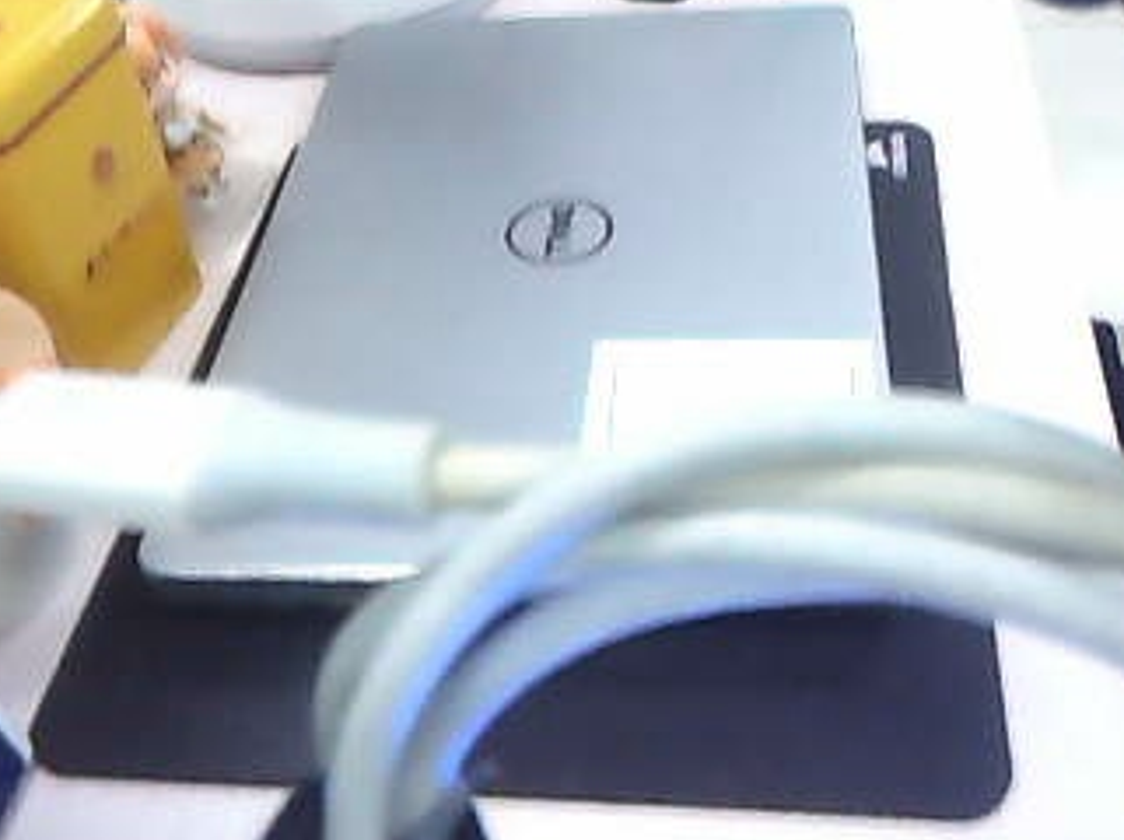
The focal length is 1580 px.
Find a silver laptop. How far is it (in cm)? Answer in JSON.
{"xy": [516, 190], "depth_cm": 60.7}
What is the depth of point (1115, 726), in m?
0.42
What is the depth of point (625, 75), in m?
0.67
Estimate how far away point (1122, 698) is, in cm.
42.7
